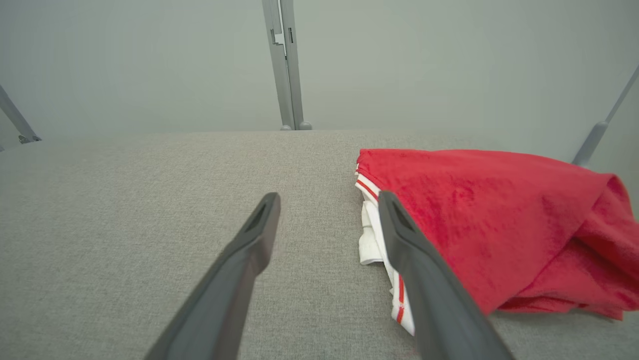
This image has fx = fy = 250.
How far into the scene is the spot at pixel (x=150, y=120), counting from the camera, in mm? 782 millimetres
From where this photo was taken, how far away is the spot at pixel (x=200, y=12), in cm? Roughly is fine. 60 centimetres
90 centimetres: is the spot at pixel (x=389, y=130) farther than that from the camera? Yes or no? no
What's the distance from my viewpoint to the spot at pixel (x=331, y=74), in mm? 668 millimetres
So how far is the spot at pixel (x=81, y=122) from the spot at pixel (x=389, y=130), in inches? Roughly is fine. 40 inches
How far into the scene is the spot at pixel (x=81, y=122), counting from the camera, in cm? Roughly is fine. 81 centimetres
